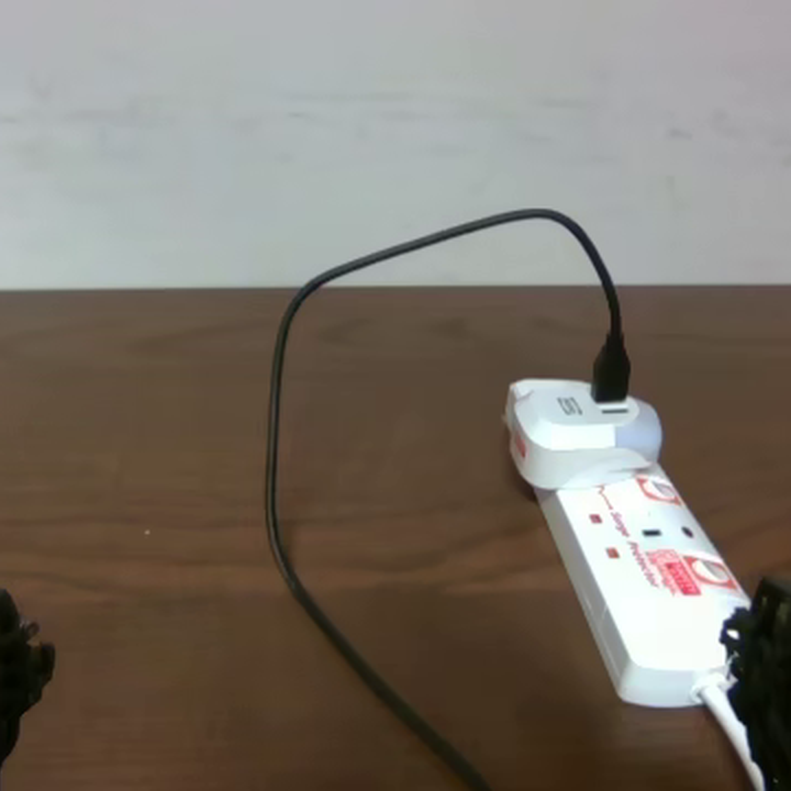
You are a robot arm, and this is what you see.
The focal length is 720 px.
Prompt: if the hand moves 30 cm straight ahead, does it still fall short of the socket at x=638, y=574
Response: No

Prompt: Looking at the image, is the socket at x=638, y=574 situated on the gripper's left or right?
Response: Right

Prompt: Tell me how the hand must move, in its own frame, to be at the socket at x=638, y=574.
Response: Right 11.0 cm, down 11.9 cm, forward 16.5 cm

